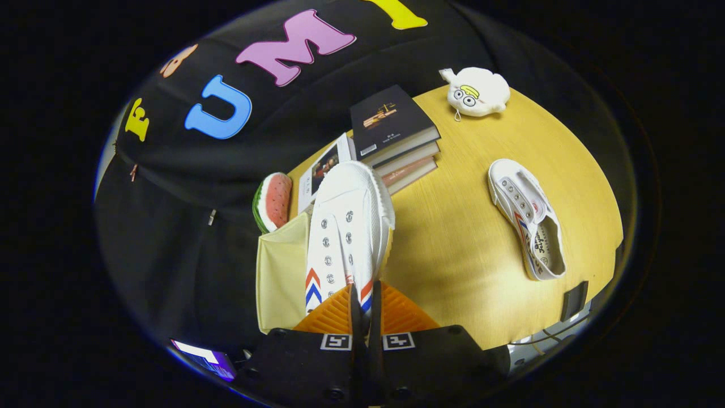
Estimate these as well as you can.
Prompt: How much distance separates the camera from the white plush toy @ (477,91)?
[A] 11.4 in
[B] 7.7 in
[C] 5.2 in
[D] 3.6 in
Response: A

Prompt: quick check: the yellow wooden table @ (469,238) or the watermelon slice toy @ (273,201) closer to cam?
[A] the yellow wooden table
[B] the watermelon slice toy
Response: A

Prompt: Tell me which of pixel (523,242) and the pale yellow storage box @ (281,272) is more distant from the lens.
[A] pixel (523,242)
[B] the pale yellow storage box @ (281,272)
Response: B

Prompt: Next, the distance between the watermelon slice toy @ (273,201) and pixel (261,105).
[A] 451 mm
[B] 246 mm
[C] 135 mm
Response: A

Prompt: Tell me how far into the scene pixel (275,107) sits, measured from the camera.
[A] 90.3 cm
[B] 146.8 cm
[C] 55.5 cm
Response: C

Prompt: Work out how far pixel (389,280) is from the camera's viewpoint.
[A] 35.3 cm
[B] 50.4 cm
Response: A

